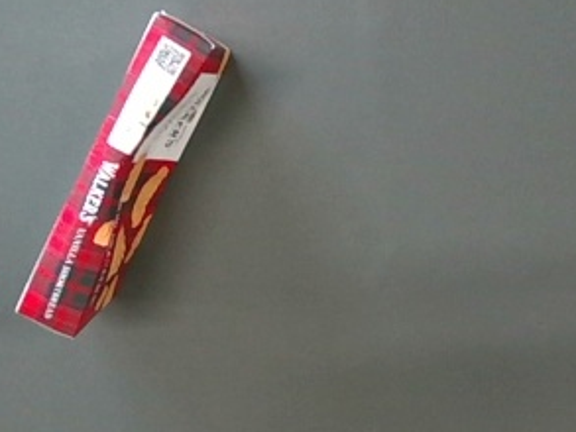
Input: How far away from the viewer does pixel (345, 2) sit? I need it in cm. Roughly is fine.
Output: 55 cm
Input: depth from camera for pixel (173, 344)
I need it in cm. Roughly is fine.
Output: 59 cm
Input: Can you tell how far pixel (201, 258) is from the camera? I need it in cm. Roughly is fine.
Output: 58 cm
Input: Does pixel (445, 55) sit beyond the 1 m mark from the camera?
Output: no
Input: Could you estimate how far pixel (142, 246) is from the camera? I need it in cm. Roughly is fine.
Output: 58 cm
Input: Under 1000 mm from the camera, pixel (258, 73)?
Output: yes
